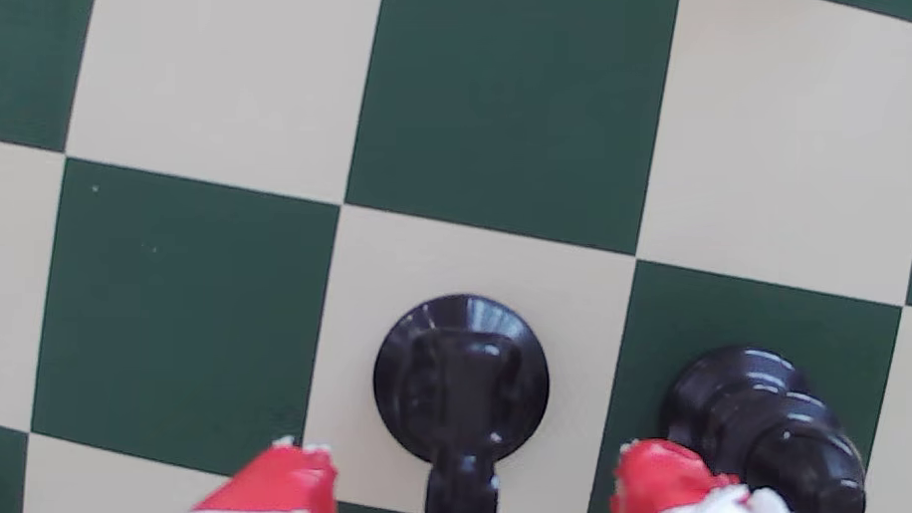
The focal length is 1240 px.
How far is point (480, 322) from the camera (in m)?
0.148
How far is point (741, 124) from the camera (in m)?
0.153
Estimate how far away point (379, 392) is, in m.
0.147
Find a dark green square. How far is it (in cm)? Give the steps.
Position in the image: (523, 32)
Endpoints: (370, 58), (658, 111)
Span in the image = sqrt((658 - 370)^2 + (111 - 58)^2) = 293 px
Actual span: about 3.6 cm
Depth = focal length * actual span / span in the image = 1240 * 3.6 / 293 = 15.2 cm
